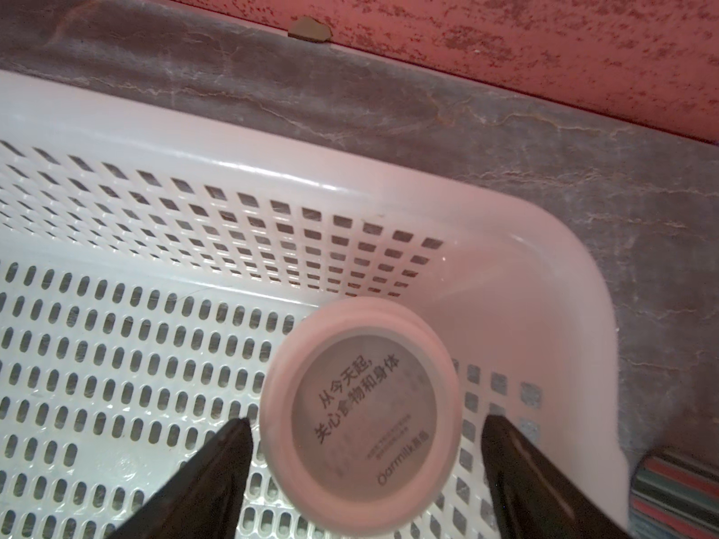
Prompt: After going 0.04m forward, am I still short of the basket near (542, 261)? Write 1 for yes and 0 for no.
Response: 0

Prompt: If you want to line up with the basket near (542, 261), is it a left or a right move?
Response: Right.

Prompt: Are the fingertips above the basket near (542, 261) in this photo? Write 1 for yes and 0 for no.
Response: 0.

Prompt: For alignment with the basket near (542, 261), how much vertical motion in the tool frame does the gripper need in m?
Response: 0.047m up.

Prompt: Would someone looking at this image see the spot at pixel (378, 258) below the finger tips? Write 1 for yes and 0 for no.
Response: 0.

